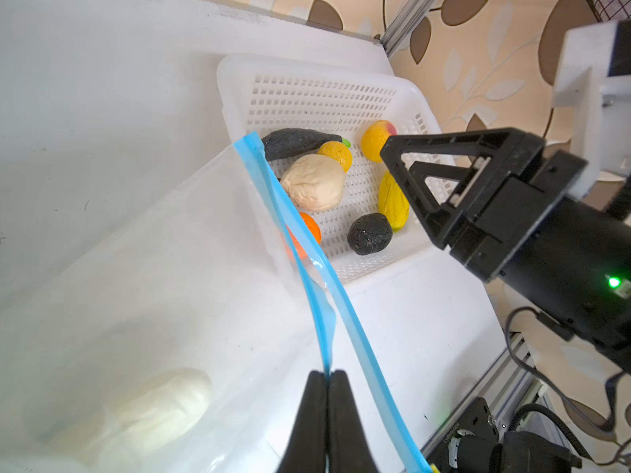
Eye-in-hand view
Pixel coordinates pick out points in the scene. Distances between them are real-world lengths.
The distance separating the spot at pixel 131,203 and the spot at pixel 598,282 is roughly 14.9 in.
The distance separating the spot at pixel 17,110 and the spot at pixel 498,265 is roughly 16.9 in.
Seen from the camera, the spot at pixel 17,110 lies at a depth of 10.8 in.
